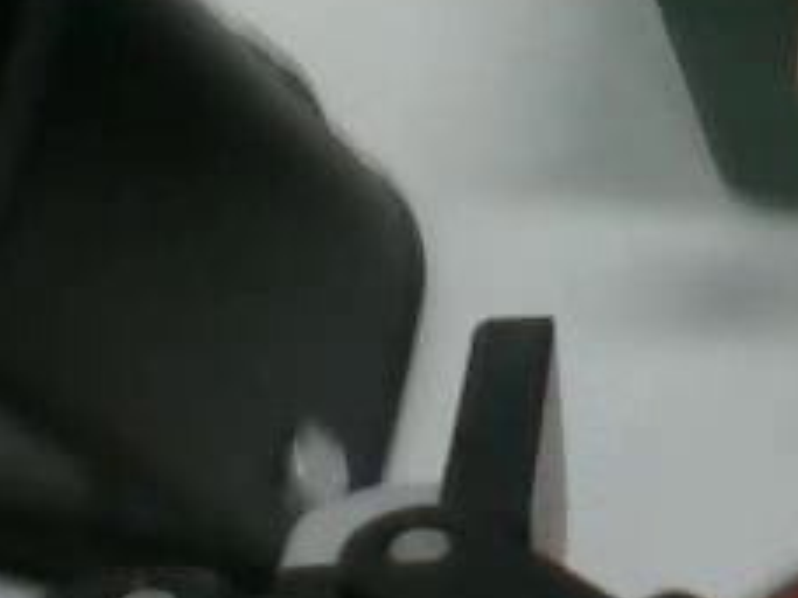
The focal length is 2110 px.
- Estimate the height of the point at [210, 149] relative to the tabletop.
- about 12.5 centimetres
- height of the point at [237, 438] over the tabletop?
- about 8.7 centimetres
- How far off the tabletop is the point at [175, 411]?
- about 11.3 centimetres
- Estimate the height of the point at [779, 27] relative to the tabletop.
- about 11.3 centimetres
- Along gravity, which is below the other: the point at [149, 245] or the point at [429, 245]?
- the point at [429, 245]
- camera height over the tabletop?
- about 50.7 centimetres
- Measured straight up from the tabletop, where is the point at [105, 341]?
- about 14.5 centimetres
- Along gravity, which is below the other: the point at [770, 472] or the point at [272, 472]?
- the point at [770, 472]
